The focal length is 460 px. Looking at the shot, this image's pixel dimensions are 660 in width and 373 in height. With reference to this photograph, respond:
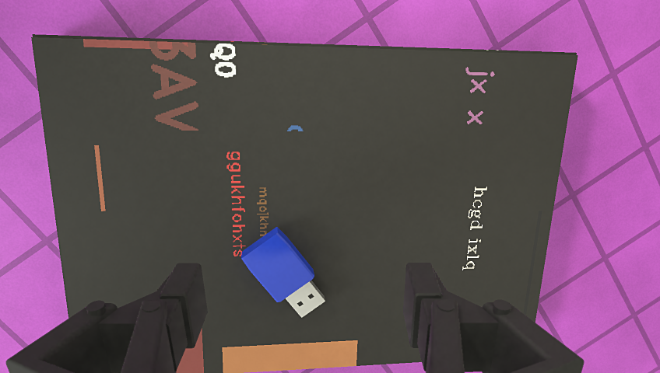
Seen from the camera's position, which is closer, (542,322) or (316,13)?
(316,13)

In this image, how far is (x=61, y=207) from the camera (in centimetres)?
17.0

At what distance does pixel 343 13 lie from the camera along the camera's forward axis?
0.18 m

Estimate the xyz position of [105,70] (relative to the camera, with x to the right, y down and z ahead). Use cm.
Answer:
(-7.7, -4.0, 16.0)

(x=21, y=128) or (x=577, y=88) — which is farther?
(x=577, y=88)

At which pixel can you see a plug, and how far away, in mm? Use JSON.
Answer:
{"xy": [283, 271], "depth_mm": 180}

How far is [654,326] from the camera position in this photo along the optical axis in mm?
247

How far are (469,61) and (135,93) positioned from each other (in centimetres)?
12.3

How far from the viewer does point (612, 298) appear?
238 millimetres

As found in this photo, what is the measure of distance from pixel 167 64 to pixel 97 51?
2.3 centimetres

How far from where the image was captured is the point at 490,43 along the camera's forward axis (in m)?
0.20

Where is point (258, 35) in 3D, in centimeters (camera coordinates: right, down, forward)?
(-2.8, -6.0, 18.3)

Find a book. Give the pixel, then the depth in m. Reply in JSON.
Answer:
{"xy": [307, 170], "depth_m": 0.178}

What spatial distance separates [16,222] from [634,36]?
274 millimetres

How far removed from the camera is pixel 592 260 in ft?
0.76

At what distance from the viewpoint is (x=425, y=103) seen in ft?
0.58

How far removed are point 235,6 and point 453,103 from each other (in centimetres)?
9.2

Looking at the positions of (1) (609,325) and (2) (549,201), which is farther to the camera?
(1) (609,325)

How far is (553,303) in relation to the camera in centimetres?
23.4
